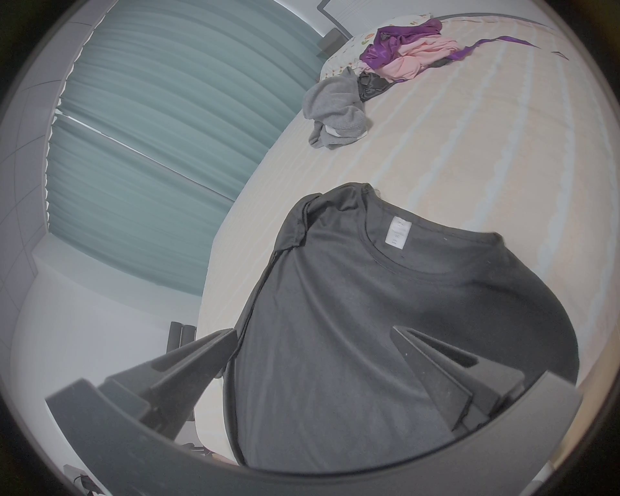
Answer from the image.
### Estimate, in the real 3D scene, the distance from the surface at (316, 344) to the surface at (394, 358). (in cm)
Roughly 10.1 centimetres.

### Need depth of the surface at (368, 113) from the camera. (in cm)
Roughly 32.0 centimetres.

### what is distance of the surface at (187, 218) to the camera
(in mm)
Roughly 1450 millimetres.

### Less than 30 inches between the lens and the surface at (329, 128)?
Yep.

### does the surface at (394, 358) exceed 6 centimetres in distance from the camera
Yep.

